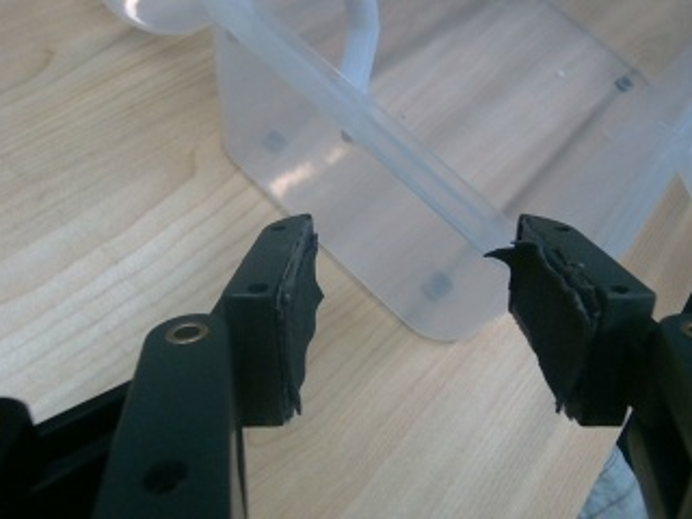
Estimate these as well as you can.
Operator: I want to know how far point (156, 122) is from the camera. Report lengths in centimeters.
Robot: 25.7 cm from the camera.
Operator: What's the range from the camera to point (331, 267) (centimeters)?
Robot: That's 23.7 cm.
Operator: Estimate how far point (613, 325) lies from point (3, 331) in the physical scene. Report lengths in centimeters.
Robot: Looks like 22.1 cm.
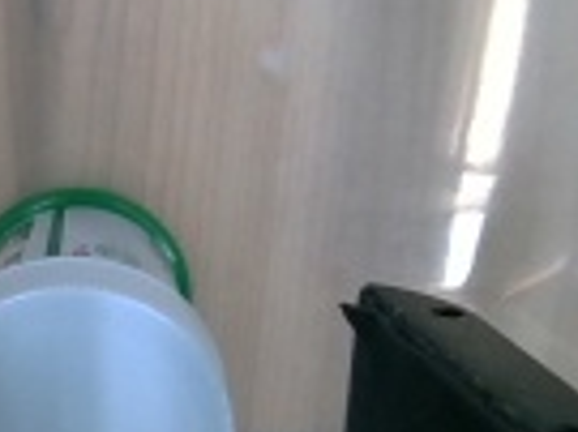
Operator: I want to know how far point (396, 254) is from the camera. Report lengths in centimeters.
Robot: 17.3 cm from the camera.
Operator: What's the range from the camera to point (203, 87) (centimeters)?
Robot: That's 15.8 cm.
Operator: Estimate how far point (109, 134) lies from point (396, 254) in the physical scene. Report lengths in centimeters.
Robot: Looks like 5.5 cm.
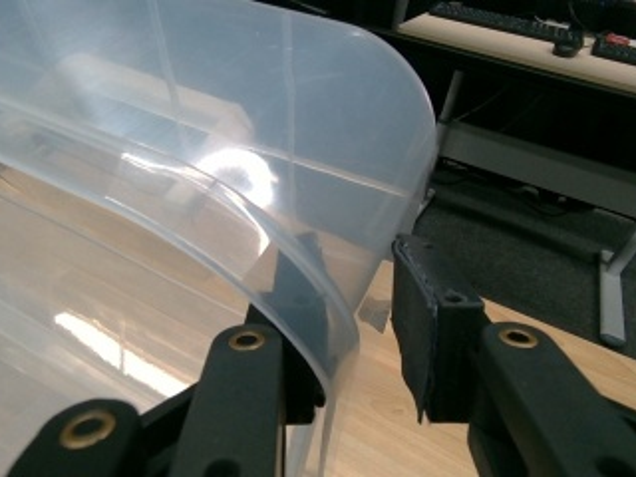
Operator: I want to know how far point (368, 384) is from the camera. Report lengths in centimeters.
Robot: 37.7 cm from the camera.
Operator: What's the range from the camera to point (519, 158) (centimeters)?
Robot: That's 154.7 cm.
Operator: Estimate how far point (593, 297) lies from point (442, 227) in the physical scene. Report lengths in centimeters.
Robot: Looks like 57.1 cm.
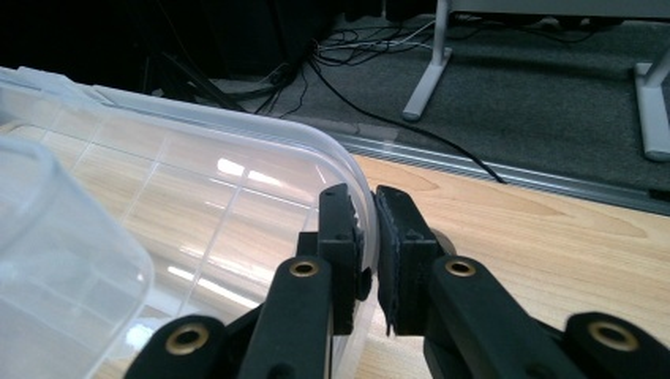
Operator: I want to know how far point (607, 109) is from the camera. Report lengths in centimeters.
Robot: 120.3 cm from the camera.
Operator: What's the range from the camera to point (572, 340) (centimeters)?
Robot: That's 5.5 cm.
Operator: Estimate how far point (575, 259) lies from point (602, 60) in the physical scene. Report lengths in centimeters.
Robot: Looks like 156.8 cm.
